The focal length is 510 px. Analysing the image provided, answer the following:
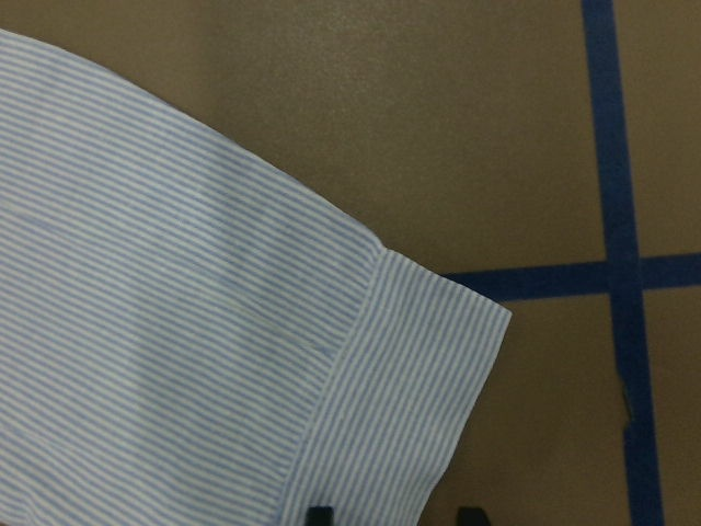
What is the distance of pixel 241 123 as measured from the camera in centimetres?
16.0

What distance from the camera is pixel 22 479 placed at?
151 millimetres

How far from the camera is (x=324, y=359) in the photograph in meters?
0.154

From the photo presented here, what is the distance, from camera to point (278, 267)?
15.7cm

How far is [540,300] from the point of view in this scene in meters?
0.155

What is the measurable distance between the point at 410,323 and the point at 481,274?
0.027 meters

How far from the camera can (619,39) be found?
158 millimetres

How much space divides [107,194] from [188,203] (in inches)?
1.01

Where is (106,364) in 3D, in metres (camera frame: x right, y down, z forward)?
(-0.075, 0.031, 0.155)

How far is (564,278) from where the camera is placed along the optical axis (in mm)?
155

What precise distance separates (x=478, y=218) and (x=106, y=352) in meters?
0.121

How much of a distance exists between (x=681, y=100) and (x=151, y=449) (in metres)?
0.194

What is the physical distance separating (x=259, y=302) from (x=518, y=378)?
0.271 feet

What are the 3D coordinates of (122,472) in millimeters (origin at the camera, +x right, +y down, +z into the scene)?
(-68, 62, 149)

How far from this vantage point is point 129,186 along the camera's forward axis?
0.522ft

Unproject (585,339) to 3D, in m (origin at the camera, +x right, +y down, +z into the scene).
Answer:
(0.071, 0.024, 0.154)

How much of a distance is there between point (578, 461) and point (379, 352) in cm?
6.8

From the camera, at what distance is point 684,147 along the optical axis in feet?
0.512
